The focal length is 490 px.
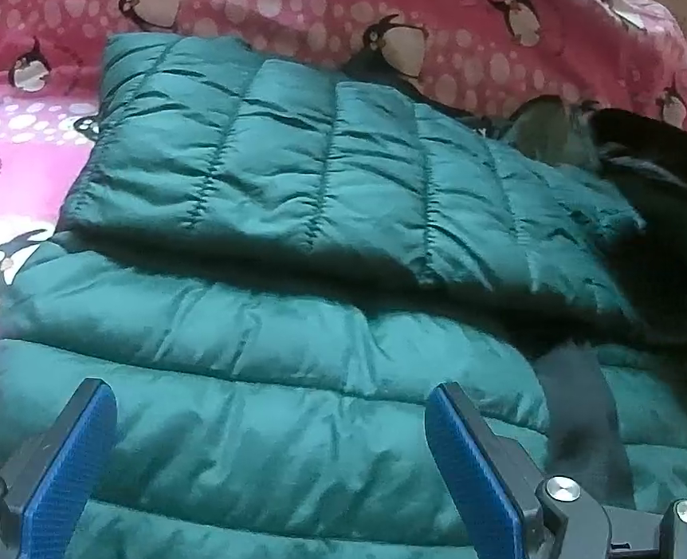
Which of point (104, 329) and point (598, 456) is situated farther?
point (598, 456)

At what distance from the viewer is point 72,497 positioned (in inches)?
3.07

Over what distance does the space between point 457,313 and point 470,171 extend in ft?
0.26

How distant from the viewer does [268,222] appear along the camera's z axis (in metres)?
0.18

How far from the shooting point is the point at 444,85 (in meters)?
0.36

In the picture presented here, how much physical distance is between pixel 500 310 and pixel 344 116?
12.0cm

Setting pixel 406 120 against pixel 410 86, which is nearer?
pixel 406 120

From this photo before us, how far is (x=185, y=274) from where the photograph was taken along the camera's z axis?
0.564 feet

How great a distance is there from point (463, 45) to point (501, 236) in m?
0.21

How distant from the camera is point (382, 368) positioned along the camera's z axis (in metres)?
0.17

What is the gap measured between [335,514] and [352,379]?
47 mm

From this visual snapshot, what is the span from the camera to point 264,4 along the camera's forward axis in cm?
31.8

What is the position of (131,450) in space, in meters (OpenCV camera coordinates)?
(-0.059, 0.049, 0.124)

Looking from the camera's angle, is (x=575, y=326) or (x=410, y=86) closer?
(x=575, y=326)

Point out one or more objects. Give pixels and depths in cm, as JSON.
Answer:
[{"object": "green puffer jacket", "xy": [276, 384], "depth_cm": 15.6}]

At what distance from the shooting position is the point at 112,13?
30.1 cm

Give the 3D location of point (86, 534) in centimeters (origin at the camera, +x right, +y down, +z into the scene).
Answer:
(-6.7, 7.0, 10.7)

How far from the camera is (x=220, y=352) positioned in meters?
0.15
